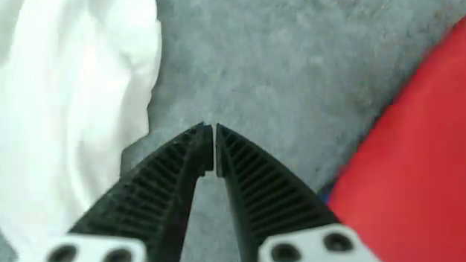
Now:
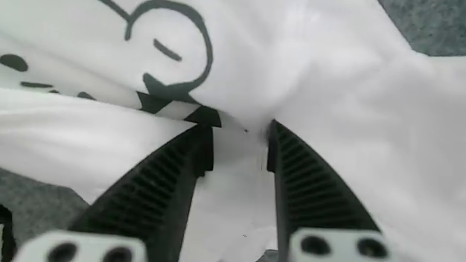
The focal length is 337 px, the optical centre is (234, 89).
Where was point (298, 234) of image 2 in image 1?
on the gripper
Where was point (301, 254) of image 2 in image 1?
on the gripper
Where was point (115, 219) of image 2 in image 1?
on the gripper
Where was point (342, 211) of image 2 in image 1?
on the gripper
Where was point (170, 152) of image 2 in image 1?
on the gripper
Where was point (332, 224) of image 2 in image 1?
on the gripper
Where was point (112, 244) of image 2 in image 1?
on the gripper
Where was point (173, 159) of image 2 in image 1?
on the gripper
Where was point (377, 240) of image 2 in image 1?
on the gripper
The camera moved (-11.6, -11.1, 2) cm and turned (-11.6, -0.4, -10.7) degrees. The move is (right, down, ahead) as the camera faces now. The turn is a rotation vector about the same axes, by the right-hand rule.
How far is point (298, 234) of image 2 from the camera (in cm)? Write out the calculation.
Same point in image 1: it moves with the camera, so can't triangulate
Estimated depth ~ 7.8 cm
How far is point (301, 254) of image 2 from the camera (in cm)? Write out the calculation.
Same point in image 1: it moves with the camera, so can't triangulate
Estimated depth ~ 7.3 cm
